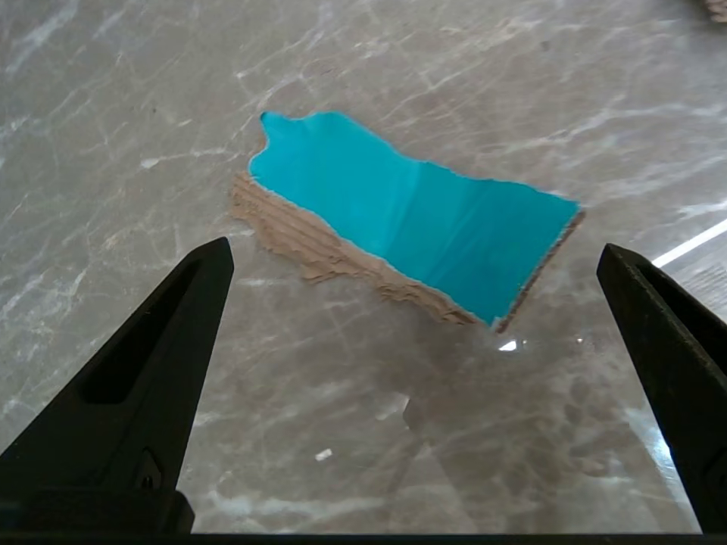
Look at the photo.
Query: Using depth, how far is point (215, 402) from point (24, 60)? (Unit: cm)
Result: approximately 18.5 centimetres
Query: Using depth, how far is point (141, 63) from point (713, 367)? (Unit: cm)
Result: approximately 22.4 centimetres
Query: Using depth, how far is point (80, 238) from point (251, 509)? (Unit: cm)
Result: approximately 13.0 centimetres
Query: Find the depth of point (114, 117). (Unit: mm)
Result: approximately 209 millimetres
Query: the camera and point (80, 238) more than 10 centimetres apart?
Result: yes
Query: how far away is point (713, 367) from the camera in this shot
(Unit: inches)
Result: approximately 3.0 inches
